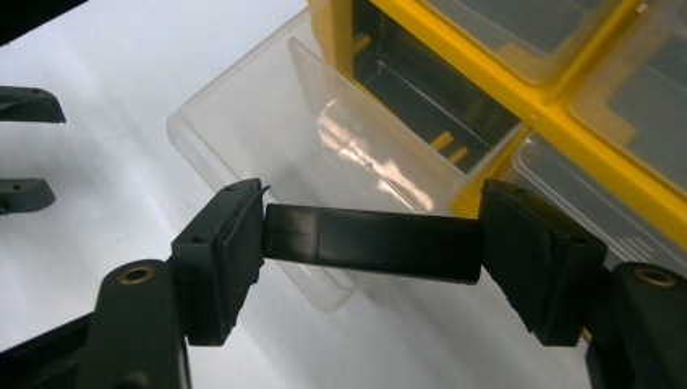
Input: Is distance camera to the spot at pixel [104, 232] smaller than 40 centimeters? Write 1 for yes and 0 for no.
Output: 1
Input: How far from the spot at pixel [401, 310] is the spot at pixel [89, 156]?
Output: Around 26.1 centimeters.
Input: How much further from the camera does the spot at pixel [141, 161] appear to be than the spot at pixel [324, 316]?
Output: Around 4.6 centimeters.
